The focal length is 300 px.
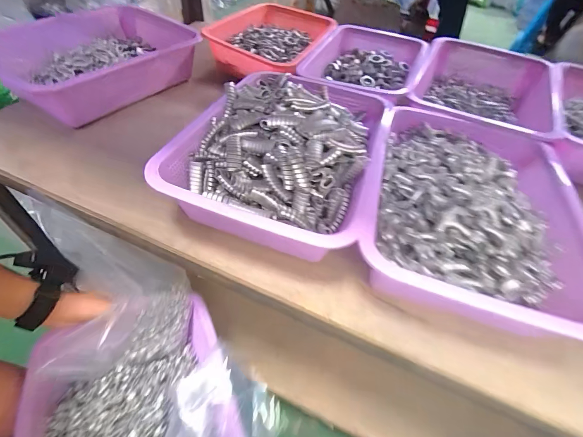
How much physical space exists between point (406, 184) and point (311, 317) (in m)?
0.179

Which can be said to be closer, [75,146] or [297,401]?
[75,146]

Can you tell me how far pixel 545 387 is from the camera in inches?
10.84

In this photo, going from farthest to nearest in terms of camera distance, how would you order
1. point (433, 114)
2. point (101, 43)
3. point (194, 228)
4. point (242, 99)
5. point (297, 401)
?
1. point (297, 401)
2. point (101, 43)
3. point (433, 114)
4. point (242, 99)
5. point (194, 228)

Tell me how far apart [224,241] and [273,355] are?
38.2 cm

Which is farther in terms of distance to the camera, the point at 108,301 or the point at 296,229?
the point at 108,301

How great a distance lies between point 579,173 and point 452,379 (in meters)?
0.393

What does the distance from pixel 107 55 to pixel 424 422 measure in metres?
0.821

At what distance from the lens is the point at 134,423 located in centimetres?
34.6

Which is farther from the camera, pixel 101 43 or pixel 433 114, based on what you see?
pixel 101 43

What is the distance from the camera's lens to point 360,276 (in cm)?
33.2

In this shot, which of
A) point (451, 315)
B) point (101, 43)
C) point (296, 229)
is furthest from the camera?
point (101, 43)

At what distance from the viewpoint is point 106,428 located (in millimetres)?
340

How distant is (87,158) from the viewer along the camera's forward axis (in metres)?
0.419

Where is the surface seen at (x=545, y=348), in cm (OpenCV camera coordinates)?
(25.0, 12.8, 29.9)

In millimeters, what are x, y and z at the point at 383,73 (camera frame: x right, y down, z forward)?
(179, -284, 593)

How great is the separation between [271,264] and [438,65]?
1.921 ft

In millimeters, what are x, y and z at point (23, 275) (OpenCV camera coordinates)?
(-332, 71, 376)

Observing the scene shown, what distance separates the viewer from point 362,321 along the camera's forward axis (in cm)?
30.3

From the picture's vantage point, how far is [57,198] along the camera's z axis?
1.201 feet

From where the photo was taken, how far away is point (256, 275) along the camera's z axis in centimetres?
32.5

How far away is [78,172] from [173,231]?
16.4 cm

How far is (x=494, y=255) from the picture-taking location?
0.908ft
